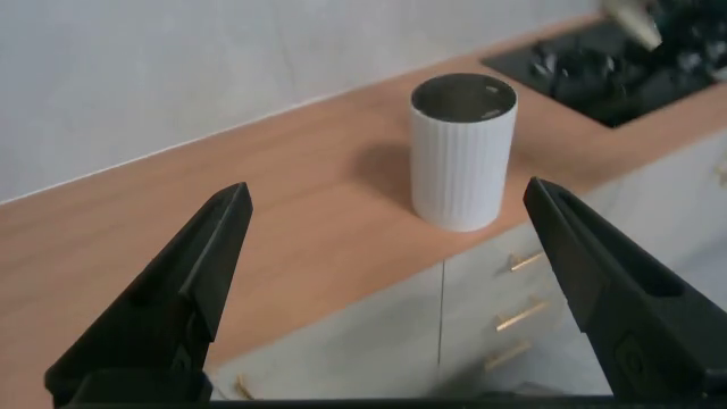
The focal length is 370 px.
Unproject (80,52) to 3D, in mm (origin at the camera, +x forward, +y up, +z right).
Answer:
(668, 289, -525)

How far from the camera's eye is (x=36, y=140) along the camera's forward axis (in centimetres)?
72.5

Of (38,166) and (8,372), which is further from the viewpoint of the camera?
(38,166)

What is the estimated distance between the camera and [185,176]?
764mm

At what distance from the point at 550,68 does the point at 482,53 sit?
20.0 centimetres

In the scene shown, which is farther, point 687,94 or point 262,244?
point 687,94

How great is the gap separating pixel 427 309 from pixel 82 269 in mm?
596

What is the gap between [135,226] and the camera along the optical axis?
67.2cm

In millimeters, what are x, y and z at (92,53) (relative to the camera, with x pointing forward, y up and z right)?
(677, 290, -509)

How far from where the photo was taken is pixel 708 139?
0.720m

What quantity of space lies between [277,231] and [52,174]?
56.0 centimetres

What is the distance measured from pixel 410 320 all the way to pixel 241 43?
66.2 cm

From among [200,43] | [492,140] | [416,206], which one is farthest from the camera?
[200,43]

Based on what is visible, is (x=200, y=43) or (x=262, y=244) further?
(x=200, y=43)

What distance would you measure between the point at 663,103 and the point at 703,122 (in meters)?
0.080

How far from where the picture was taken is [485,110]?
18.84 inches

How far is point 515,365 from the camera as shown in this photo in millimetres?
1167

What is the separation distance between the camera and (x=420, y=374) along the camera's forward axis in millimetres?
907

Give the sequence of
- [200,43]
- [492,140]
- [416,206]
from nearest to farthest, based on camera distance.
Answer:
[492,140] → [416,206] → [200,43]

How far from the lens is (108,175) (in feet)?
2.639

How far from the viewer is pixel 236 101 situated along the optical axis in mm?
852

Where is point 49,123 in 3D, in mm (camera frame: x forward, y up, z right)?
(716, 170, -624)
